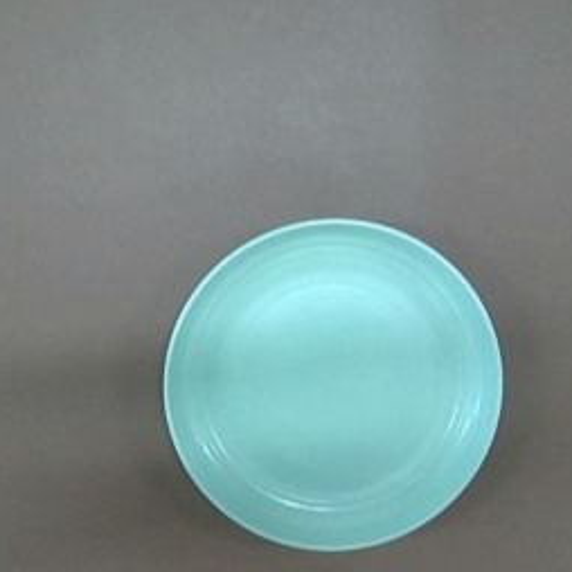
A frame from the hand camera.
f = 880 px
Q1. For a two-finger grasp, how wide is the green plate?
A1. roughly 19.7 cm

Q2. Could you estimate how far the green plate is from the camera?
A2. roughly 52.9 cm

